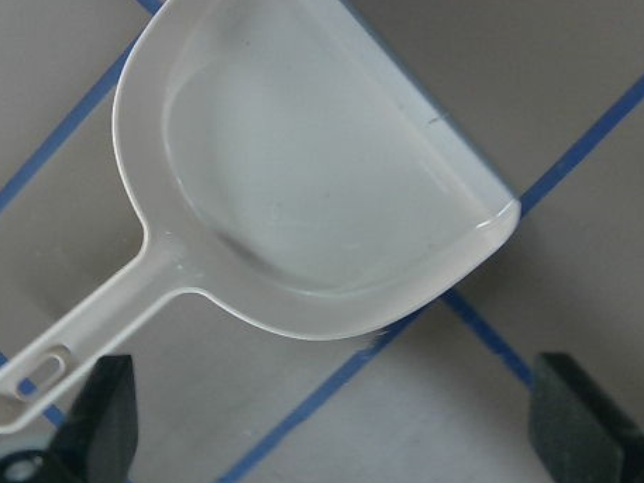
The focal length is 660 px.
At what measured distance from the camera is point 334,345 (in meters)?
0.40

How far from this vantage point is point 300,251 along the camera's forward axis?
392mm

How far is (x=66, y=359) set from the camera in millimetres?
392

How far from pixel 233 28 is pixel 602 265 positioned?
252 mm

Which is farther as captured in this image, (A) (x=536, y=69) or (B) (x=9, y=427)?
(B) (x=9, y=427)

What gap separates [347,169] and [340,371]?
123mm

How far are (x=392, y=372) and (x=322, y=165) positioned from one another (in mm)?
132

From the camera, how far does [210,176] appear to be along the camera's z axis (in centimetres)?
38.7

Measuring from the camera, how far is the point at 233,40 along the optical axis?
14.74 inches

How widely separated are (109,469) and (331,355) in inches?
11.33

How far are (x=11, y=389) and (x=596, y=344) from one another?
0.35 metres

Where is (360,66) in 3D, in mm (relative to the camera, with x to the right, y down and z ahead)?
(22, -99, 373)

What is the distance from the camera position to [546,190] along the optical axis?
0.38 metres

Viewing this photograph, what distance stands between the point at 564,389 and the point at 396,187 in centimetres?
25.8

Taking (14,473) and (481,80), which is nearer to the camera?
(14,473)

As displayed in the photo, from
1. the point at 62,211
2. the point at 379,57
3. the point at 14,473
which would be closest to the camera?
the point at 14,473

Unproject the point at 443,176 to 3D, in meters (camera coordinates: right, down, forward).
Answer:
(0.069, -0.037, 0.378)

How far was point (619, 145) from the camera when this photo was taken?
1.243 feet

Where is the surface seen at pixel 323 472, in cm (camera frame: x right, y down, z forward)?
(0.1, 14.3, 41.5)

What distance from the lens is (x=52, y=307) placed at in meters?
0.41

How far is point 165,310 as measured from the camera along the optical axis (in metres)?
0.41

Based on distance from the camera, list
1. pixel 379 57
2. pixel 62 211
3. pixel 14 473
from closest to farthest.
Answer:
pixel 14 473
pixel 379 57
pixel 62 211

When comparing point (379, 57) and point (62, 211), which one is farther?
point (62, 211)
